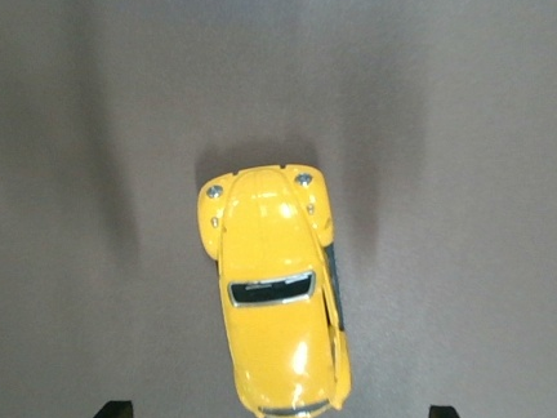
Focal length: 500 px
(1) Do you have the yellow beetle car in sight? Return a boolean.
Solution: true
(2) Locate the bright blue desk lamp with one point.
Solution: bright blue desk lamp not visible
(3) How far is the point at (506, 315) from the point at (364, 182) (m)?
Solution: 0.087m
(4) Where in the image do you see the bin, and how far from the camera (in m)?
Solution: can't see any bin
